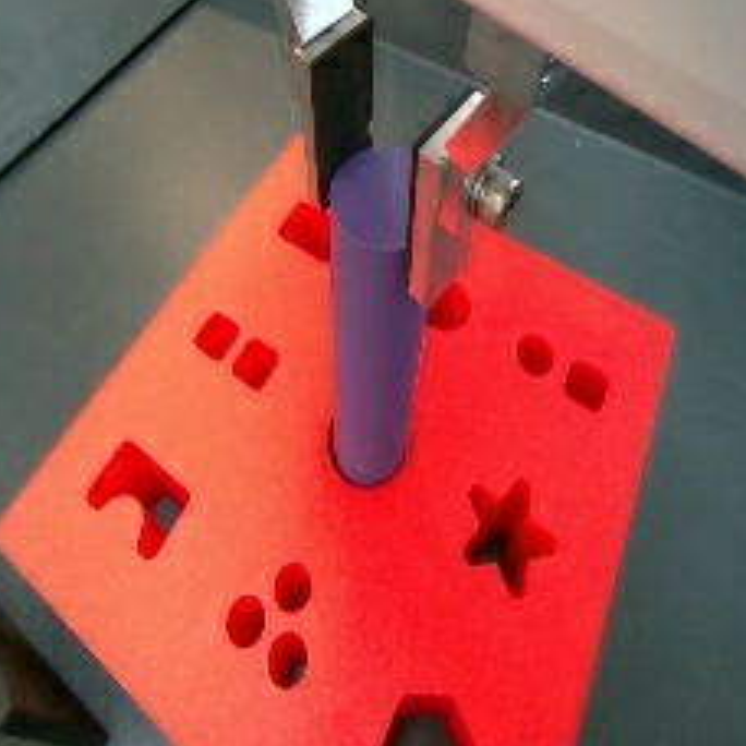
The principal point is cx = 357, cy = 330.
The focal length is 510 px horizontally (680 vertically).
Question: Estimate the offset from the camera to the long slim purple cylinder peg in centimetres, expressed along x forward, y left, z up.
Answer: (15.6, -0.7, 0.0)

